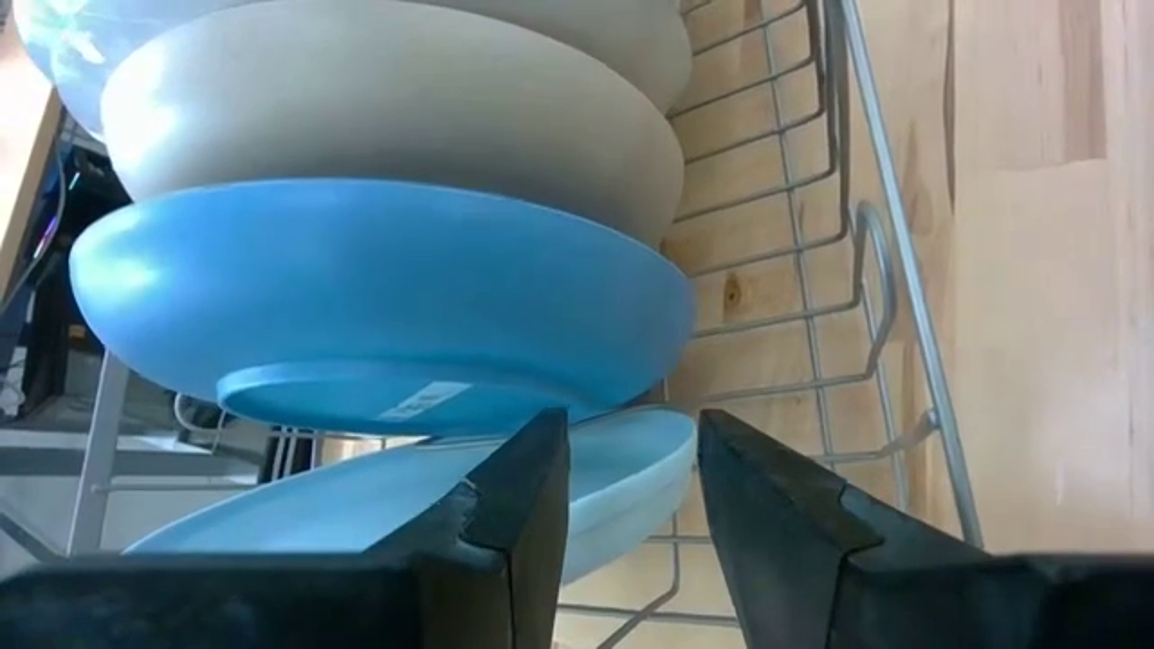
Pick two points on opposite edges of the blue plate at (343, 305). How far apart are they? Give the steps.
Actual size ≈ 16.5 cm
Edges: (75, 292), (691, 321)
Size in the image = √((691 − 75)² + (321 − 292)²) = 617 px
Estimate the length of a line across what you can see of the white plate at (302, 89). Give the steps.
Actual size ≈ 15.2 cm
Edges: (108, 86), (673, 136)
Size in the image = √((673 − 108)² + (136 − 86)²) = 567 px
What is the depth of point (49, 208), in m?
1.73
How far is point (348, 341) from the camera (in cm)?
13.9
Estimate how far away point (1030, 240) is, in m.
0.20
